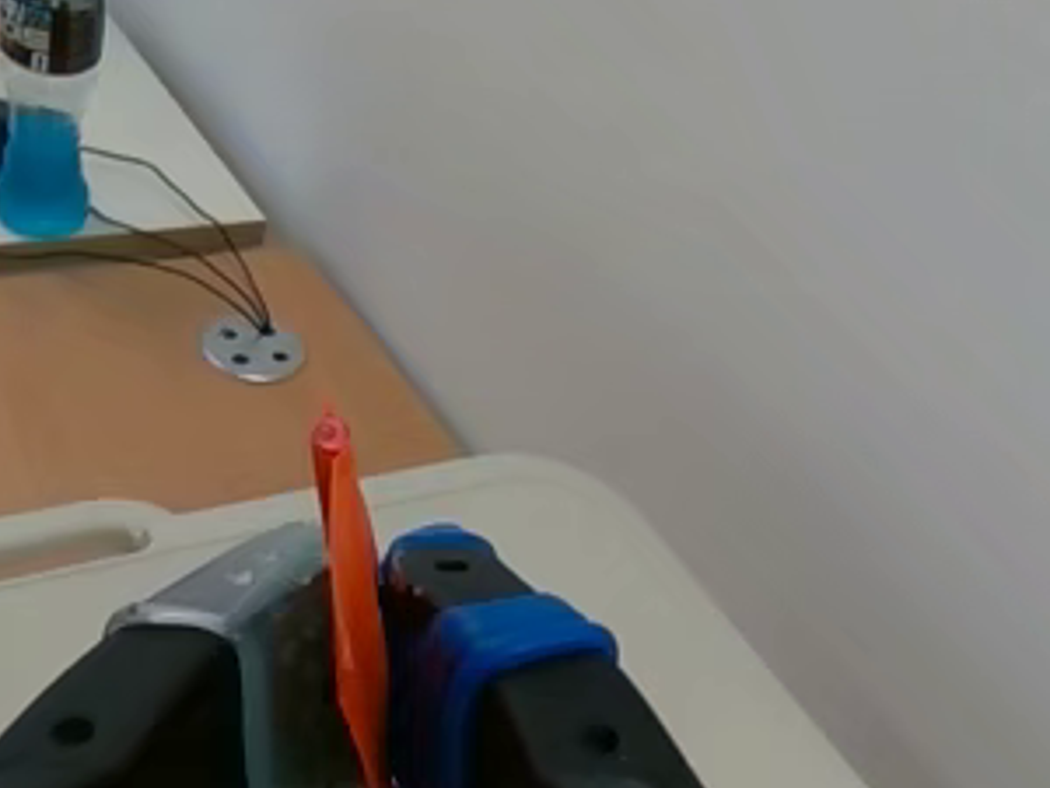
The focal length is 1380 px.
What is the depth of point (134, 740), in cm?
8.9
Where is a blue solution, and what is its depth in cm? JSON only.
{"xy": [43, 169], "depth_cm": 97.7}
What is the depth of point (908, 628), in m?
0.702
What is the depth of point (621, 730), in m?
0.092
